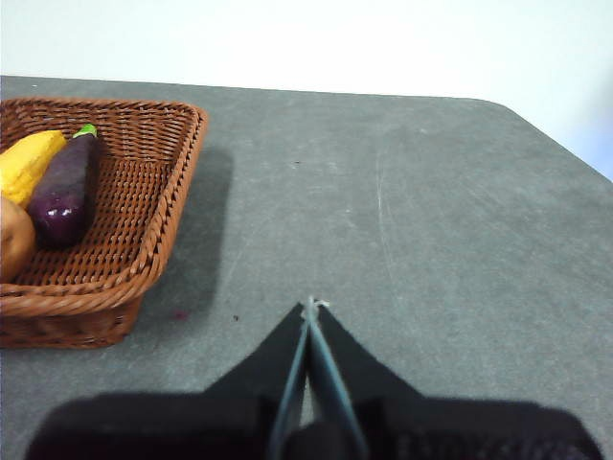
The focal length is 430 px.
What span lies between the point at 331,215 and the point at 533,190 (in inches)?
9.43

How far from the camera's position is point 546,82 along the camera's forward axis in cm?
72.7

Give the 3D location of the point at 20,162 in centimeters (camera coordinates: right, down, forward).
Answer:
(-22.8, -5.1, 33.7)

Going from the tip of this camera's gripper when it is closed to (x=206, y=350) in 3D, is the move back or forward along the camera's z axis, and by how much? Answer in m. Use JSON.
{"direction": "forward", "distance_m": 0.129}

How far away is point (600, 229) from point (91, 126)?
19.57 inches

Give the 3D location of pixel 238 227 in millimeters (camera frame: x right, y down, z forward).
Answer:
(-65, -1, 371)

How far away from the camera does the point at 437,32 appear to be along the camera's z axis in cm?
67.1

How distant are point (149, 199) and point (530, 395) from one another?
324 millimetres

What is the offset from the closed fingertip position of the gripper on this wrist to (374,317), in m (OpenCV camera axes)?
(0.041, 0.035, 0.163)

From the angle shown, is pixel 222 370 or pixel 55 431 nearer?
pixel 55 431

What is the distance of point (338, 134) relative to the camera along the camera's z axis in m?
0.573

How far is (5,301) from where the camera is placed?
19.5 cm

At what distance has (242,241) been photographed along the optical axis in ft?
1.168

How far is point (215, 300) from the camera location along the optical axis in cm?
29.7

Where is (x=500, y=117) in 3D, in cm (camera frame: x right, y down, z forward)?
(30.2, -18.0, 70.3)

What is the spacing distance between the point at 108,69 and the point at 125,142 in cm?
32.2

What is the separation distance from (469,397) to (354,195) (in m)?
0.232

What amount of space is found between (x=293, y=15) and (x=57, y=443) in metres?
0.685

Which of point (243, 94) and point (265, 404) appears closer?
point (265, 404)

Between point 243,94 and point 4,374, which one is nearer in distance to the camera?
point 4,374

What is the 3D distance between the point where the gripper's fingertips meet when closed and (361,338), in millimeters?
156

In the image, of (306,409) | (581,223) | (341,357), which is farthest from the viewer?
(581,223)

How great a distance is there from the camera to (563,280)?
0.349 metres

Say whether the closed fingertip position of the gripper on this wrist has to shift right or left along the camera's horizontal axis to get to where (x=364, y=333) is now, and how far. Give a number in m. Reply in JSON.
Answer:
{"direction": "right", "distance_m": 0.033}

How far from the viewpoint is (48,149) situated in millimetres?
368

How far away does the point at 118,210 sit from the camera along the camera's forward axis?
36.4 centimetres

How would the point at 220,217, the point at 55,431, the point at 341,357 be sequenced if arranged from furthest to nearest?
the point at 220,217 → the point at 341,357 → the point at 55,431
